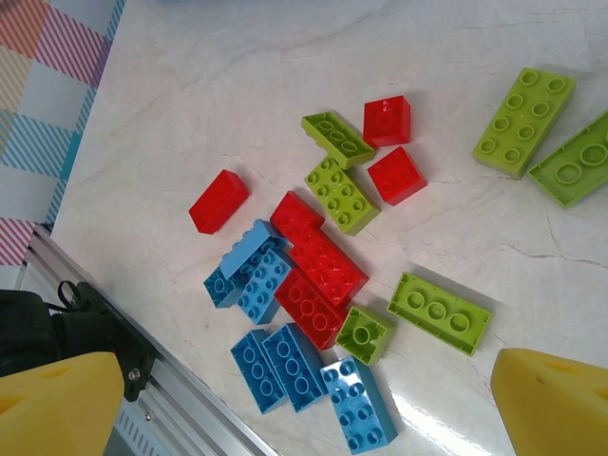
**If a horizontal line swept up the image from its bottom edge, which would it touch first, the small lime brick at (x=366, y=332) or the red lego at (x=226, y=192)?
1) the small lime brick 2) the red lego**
1

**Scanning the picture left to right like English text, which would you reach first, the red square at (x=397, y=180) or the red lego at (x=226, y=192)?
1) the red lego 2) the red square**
1

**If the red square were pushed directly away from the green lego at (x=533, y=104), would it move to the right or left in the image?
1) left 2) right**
1

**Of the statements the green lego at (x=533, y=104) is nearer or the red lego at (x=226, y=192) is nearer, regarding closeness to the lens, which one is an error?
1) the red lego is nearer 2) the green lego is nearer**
1

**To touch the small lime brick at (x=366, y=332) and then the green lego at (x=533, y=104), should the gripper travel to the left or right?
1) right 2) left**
1

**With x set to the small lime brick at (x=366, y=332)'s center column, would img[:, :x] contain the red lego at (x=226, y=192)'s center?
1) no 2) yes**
2

